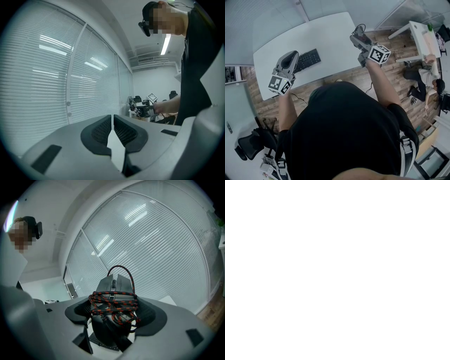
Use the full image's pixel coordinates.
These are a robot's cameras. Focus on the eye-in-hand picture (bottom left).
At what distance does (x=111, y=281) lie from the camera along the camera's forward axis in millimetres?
118

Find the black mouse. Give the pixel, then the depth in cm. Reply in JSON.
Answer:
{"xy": [113, 285], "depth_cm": 11.2}

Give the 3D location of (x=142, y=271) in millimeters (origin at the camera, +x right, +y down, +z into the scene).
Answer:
(307, 16, 505)

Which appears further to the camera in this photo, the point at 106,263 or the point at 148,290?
the point at 106,263

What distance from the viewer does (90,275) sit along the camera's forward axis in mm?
871

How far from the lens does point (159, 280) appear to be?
1.409ft

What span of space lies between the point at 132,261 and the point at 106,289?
507 mm

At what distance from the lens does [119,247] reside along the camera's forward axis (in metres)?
0.592

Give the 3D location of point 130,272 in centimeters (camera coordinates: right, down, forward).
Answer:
(19.5, 2.1, 56.2)

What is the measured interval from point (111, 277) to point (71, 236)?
1.750 meters

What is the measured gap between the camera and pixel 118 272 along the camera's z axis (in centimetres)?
62.7

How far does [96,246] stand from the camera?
0.752 metres

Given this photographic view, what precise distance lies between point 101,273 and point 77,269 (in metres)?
0.724

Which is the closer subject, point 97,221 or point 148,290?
point 148,290

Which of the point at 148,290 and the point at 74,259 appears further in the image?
the point at 74,259

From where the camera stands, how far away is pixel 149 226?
1.328 ft

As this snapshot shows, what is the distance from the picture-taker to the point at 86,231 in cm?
85.5

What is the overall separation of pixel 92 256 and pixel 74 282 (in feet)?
3.299
